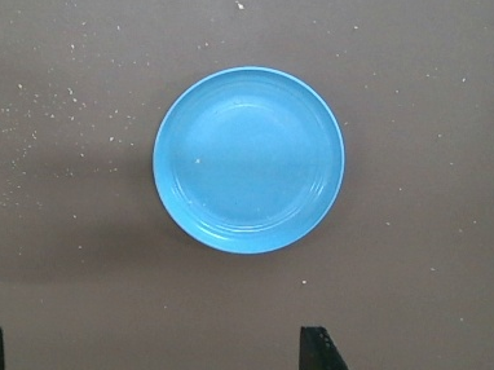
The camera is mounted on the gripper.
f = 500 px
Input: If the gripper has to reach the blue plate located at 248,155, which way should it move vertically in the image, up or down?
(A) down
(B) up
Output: B
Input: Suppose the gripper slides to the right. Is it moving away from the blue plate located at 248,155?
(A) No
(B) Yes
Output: A
